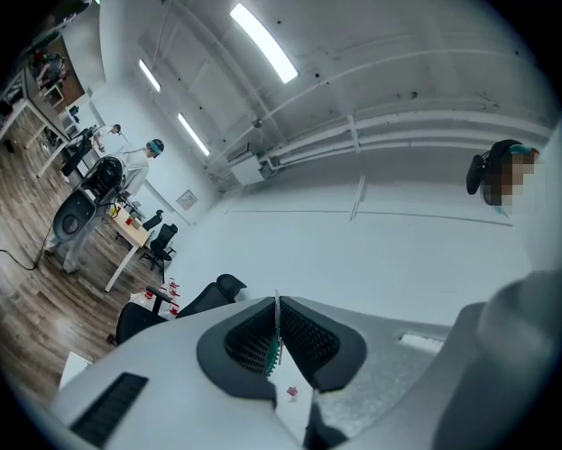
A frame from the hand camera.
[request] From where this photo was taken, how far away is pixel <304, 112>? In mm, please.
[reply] From where the picture was taken, pixel <304, 112> is about 1936 mm away.
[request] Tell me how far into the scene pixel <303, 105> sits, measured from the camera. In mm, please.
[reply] Pixel <303, 105> appears at a camera distance of 1842 mm.
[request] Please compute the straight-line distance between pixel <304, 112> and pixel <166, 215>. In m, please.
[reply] In the real scene, pixel <304, 112> and pixel <166, 215> are separated by 4.467 m, point to point.
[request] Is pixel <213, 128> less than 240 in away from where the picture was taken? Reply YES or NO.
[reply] YES
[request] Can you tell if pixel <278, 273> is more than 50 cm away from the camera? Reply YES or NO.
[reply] YES
